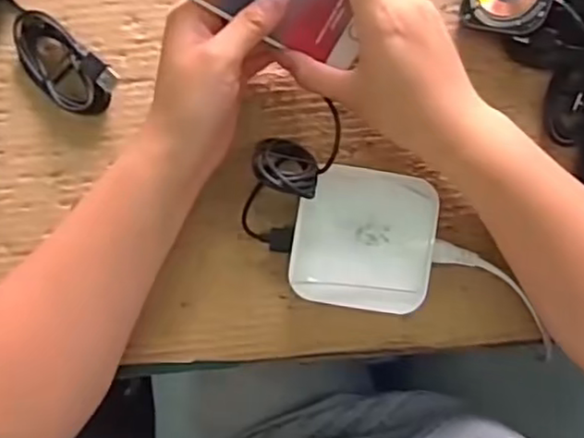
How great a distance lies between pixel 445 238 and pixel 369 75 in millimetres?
126

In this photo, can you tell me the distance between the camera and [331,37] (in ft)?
1.336

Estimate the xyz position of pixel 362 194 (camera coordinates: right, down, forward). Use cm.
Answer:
(4.7, -1.5, 41.8)

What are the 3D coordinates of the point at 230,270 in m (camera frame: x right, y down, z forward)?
(-0.039, 0.035, 0.443)

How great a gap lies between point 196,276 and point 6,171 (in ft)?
0.467

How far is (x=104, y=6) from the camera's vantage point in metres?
0.468

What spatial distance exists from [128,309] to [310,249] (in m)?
0.119

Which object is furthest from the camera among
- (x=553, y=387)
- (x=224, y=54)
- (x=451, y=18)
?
(x=553, y=387)

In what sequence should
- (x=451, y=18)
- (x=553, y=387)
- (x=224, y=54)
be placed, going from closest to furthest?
(x=224, y=54) < (x=451, y=18) < (x=553, y=387)

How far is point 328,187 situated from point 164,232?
10.6 cm

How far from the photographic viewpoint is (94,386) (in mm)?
422

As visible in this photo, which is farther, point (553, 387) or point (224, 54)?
point (553, 387)

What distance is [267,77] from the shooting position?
45.6cm

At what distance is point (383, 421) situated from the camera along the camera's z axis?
510 mm

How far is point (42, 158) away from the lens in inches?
18.18

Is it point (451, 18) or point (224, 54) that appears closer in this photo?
point (224, 54)

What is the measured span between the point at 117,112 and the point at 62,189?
63mm

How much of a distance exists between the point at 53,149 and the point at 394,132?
0.760ft

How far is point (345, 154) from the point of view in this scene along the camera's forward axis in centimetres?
44.9

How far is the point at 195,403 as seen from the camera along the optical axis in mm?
583

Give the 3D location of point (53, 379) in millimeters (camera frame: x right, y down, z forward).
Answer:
(-140, 96, 405)

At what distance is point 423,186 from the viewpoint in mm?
419

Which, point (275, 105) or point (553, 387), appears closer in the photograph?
point (275, 105)
